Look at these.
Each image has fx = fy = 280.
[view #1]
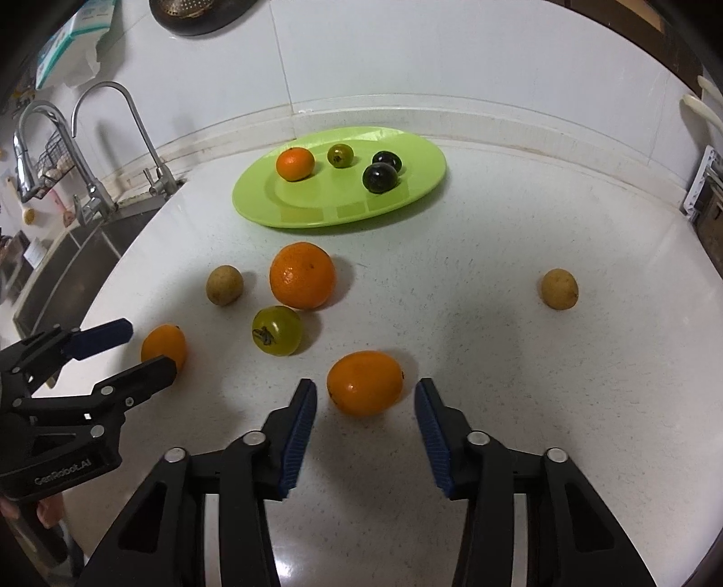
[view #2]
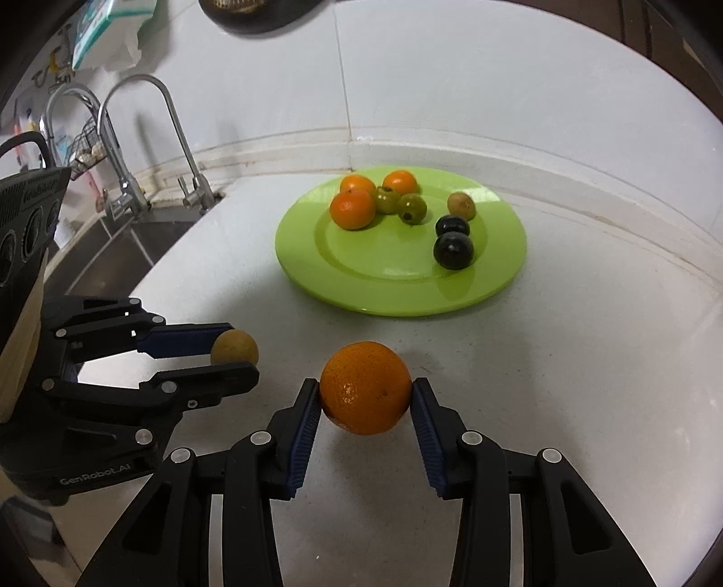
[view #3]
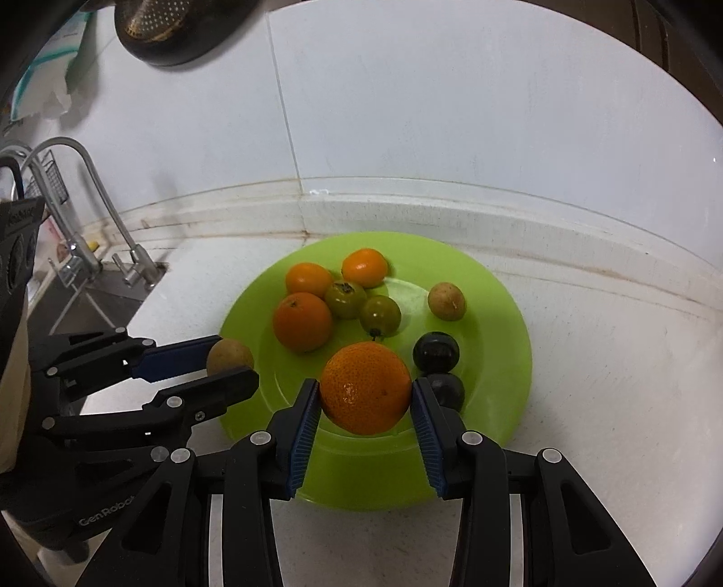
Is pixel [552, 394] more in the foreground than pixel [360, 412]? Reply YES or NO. NO
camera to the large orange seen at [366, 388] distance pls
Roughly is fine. 104 millimetres
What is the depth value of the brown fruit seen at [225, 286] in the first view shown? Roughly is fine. 168 millimetres
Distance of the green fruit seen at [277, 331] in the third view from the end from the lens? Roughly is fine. 140 millimetres
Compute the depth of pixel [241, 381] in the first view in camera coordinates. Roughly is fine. 149 millimetres
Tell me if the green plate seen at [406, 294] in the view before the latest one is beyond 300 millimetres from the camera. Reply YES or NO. NO
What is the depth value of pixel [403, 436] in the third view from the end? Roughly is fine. 125 millimetres
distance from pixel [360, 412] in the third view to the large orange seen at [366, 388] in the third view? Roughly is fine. 10 millimetres
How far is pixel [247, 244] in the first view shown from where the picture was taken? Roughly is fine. 221 millimetres
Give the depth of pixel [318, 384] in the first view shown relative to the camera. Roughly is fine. 145 millimetres
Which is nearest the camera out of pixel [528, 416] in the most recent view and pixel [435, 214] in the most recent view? Pixel [528, 416] in the most recent view
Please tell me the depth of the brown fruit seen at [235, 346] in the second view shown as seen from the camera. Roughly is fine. 130 millimetres
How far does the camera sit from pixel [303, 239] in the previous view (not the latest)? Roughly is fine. 230 millimetres
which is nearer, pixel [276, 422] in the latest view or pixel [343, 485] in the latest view Pixel [276, 422] in the latest view
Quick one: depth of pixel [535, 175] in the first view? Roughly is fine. 255 millimetres
